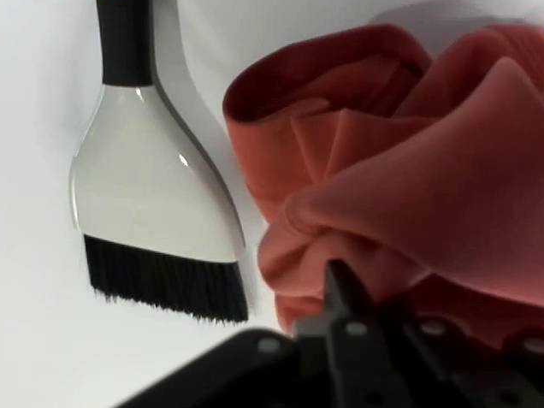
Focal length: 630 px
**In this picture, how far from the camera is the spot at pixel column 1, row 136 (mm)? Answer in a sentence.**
Looking through the camera, the spot at pixel column 1, row 136 is about 510 millimeters away.

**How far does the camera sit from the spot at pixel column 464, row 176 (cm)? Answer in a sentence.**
The range from the camera to the spot at pixel column 464, row 176 is 15.6 centimeters.

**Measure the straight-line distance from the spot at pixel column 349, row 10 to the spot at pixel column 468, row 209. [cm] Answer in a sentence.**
The spot at pixel column 468, row 209 lies at a distance from the spot at pixel column 349, row 10 of about 23.3 centimeters.

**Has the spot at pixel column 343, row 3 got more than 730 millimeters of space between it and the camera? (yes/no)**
No

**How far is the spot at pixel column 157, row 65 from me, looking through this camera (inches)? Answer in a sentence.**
The distance between the lens and the spot at pixel column 157, row 65 is 16.5 inches.

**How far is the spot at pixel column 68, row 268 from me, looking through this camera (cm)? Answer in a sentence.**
In camera coordinates, the spot at pixel column 68, row 268 has a depth of 54.8 centimeters.

